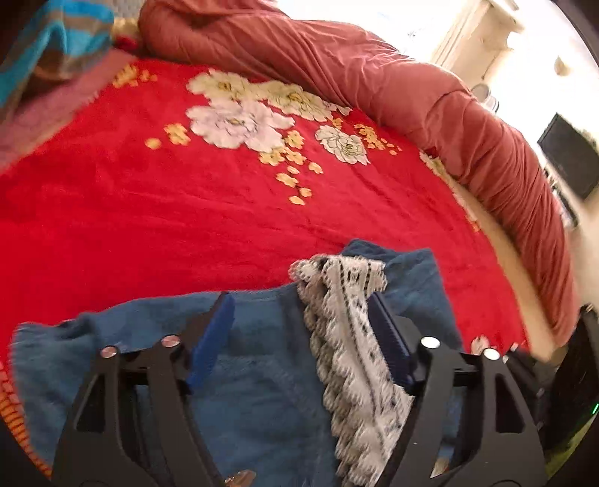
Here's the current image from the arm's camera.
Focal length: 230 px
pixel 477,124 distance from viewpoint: 47.6 cm
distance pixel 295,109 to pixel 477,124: 56.1 cm
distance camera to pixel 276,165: 26.7 cm
